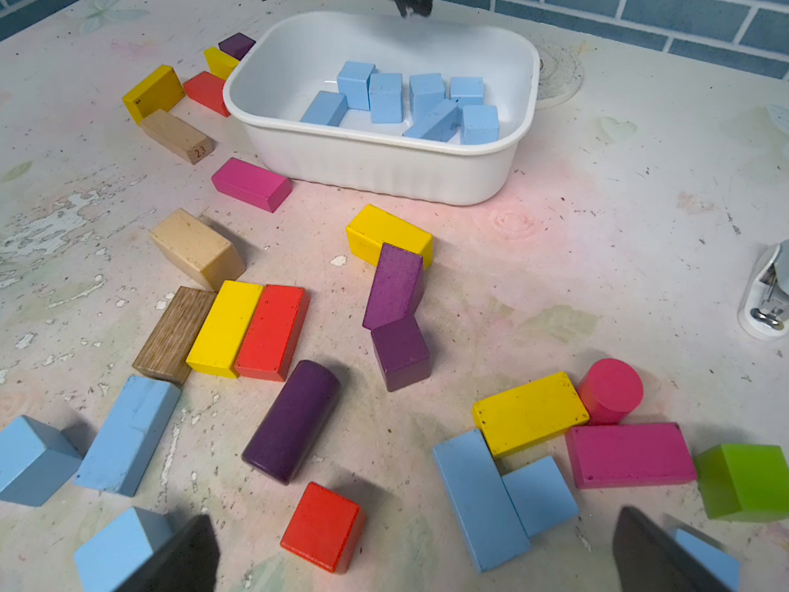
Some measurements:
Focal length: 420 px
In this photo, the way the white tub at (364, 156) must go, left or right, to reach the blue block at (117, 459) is left.
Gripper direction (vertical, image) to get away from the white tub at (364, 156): down.
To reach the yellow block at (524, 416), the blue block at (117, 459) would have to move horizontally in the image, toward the right.
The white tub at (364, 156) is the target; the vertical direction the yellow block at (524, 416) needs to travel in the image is up.
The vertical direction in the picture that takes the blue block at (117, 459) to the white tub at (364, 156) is up.
